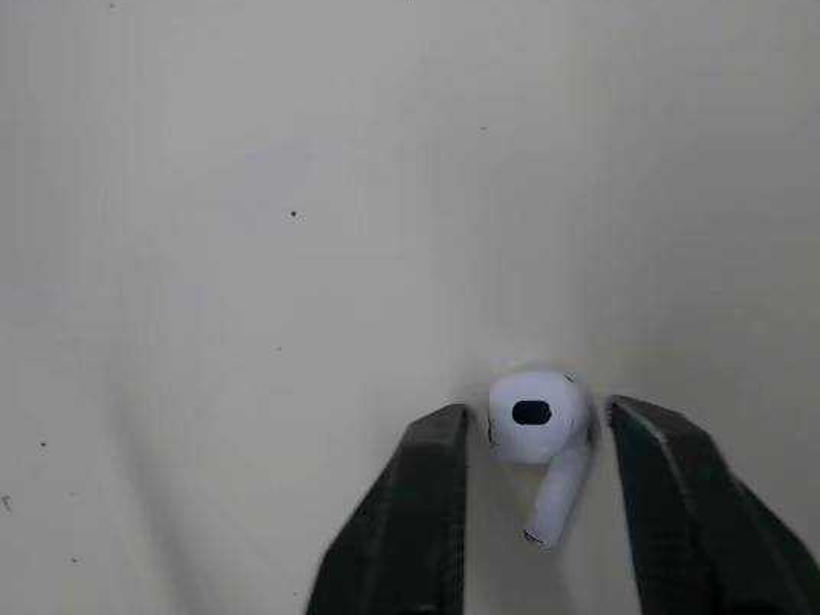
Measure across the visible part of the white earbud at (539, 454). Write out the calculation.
Real size ≈ 3.0 cm
Edges: (539, 370), (539, 543)
Size in pixels = 543 - 370 = 173 px
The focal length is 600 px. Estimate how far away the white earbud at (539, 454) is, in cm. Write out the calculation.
Depth = focal length * real size / size in pixels = 600 * 3.0 / 173 = 10.4 cm
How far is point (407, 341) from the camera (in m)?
0.102
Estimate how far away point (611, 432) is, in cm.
10.1
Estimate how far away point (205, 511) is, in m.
0.111
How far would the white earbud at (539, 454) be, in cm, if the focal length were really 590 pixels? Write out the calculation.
Depth = focal length * real size / size in pixels = 590 * 3.0 / 173 = 10.2 cm
